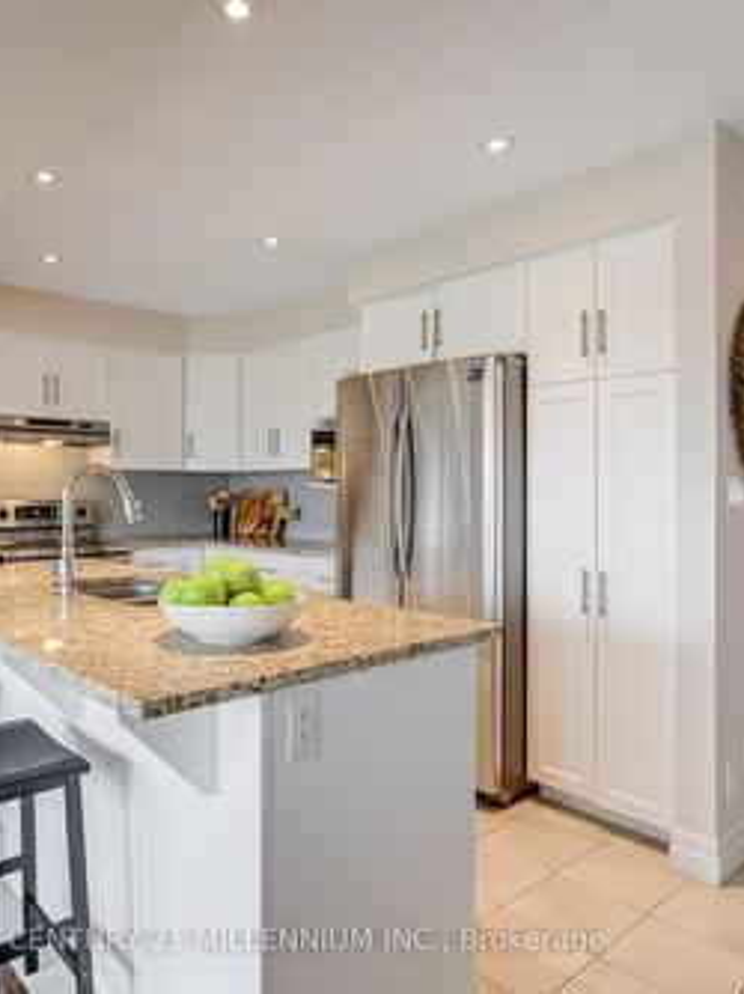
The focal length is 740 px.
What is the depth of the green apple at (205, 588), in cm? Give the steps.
Endpoints: (182, 594), (227, 594)
Physical size ≈ 9.4 cm
Size in the image = 227 - 182 = 45 px
Distance from the camera = focal length × physical size / size in the image = 740 × 9.4 / 45 = 154.6 cm
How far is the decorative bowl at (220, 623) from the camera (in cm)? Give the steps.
Endpoints: (159, 610), (299, 607)
Physical size ≈ 28.6 cm
Size in the image = √((299 - 159)² + (610 - 607)²) = 140 px
Distance from the camera = focal length × physical size / size in the image = 740 × 28.6 / 140 = 151.2 cm
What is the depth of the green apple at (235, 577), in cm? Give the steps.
Endpoints: (213, 572), (260, 572)
Physical size ≈ 10.2 cm
Size in the image = 260 - 213 = 47 px
Distance from the camera = focal length × physical size / size in the image = 740 × 10.2 / 47 = 160.6 cm
